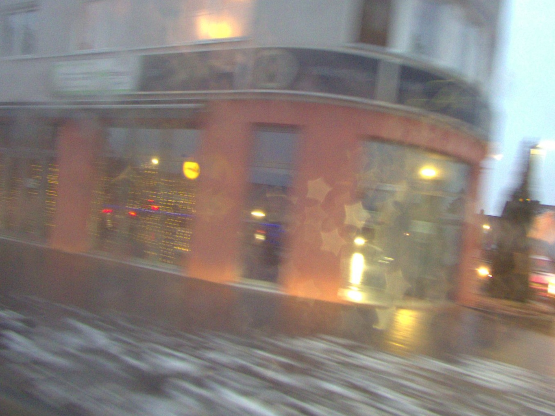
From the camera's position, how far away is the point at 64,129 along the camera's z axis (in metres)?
9.68

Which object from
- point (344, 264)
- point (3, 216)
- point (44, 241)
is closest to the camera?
point (344, 264)

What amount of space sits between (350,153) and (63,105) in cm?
653

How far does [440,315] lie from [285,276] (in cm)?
298

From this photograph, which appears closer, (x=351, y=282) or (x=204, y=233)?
(x=351, y=282)

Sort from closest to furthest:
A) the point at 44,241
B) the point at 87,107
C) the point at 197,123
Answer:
the point at 197,123, the point at 87,107, the point at 44,241

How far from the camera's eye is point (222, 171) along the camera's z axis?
761 centimetres

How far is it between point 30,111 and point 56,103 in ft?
2.49

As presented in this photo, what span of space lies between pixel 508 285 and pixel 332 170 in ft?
18.4

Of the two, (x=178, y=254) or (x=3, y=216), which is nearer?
(x=178, y=254)

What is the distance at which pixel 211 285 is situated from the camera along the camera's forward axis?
7358 mm

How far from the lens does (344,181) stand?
22.7 ft

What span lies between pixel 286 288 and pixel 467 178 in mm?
4724

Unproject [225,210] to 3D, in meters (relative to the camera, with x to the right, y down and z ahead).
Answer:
(-0.94, 0.05, 7.51)

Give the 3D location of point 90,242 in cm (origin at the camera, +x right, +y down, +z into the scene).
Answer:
(-418, 76, 934)

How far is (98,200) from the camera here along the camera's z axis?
9.45m

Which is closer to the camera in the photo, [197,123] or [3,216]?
[197,123]

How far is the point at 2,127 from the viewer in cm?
1133

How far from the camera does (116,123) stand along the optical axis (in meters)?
9.07

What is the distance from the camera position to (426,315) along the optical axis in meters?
7.02

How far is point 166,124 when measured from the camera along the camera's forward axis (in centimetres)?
837

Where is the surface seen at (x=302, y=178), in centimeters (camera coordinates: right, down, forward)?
(45, -49, 702)

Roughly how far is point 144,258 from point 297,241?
3426 millimetres
